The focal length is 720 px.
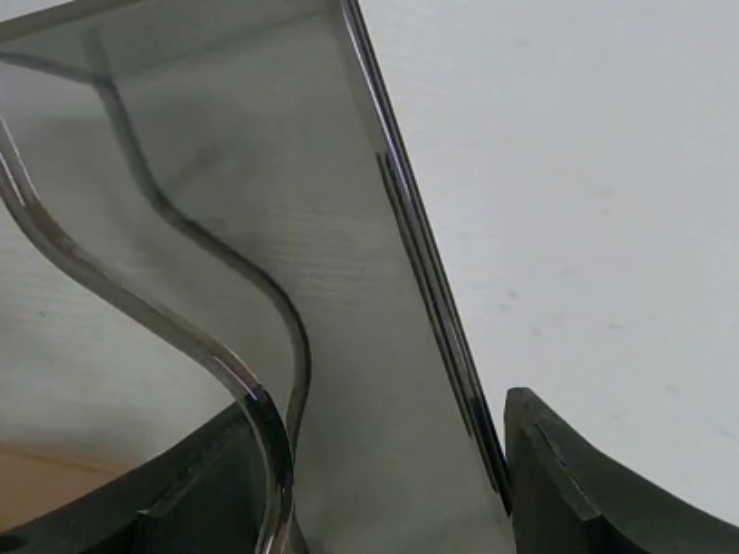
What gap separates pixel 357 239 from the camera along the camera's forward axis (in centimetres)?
14.2

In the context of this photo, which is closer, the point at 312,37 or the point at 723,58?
the point at 312,37

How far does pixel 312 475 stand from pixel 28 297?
11.0 centimetres

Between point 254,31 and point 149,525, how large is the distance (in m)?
0.092

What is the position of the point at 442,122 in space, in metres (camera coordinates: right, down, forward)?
(0.028, -0.058, 0.271)

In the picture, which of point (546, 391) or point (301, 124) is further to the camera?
point (546, 391)

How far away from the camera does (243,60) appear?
13.6 centimetres

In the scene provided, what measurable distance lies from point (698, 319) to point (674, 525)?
0.280m

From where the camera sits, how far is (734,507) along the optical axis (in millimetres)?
331

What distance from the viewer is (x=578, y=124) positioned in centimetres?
30.0

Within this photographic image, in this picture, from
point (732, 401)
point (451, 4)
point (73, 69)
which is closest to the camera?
point (73, 69)

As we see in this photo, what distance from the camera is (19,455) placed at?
0.659 ft

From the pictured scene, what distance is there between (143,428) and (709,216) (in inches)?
10.58

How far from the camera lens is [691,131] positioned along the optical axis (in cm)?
33.1

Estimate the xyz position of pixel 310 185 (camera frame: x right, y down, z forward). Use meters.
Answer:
(-0.011, -0.017, 0.140)

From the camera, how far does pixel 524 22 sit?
11.45 inches

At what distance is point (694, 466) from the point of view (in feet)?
1.051

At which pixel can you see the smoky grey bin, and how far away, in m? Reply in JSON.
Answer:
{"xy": [285, 236], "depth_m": 0.142}
